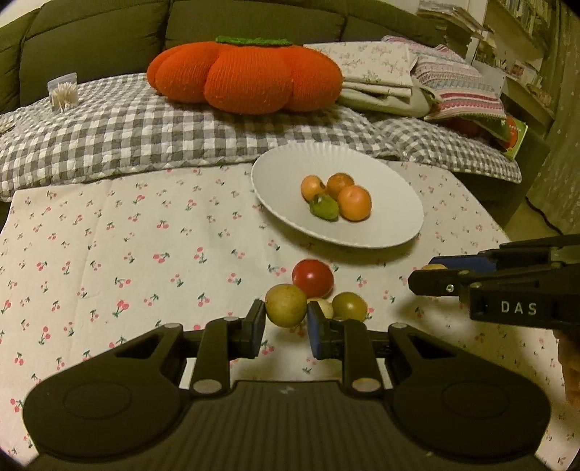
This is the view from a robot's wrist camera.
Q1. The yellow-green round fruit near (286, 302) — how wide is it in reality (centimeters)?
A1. 2.3 centimeters

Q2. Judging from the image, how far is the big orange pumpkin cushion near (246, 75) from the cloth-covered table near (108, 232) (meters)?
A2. 0.270 meters

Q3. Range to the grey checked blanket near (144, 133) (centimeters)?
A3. 32.6 centimeters

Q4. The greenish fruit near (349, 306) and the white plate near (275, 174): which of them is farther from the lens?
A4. The white plate

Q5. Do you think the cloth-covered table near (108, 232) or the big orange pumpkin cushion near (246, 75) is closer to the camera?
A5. The cloth-covered table

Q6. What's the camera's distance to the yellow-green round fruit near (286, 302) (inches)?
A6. 5.6 inches

